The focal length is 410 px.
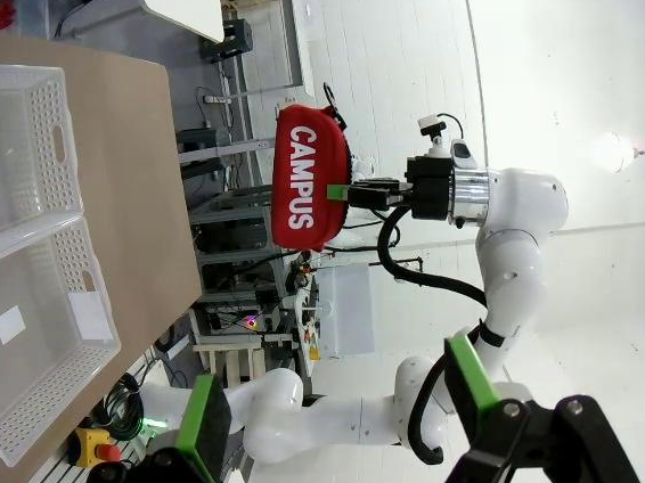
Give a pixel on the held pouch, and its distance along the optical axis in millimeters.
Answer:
(308, 177), 580 millimeters

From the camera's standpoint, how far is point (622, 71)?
11.124ft

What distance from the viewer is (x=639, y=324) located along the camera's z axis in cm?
376.4

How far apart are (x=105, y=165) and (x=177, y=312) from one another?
0.39 meters

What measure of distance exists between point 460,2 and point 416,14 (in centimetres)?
48.8

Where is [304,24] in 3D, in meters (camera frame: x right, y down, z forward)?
(-0.157, -1.954, 3.378)

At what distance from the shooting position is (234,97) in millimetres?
3611

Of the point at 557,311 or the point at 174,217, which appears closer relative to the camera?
the point at 174,217

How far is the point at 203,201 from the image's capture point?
3152 millimetres

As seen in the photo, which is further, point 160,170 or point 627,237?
point 627,237

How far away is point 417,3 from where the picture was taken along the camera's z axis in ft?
11.91

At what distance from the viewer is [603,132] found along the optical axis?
364.9 centimetres

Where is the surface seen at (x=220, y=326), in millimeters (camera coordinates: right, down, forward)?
(-792, 658, 3104)

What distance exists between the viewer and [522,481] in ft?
7.41

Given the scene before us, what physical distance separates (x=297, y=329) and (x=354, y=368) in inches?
70.72

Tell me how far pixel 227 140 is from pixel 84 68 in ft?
8.16

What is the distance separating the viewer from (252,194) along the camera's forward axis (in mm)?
2998

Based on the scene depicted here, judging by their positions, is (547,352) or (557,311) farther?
(557,311)
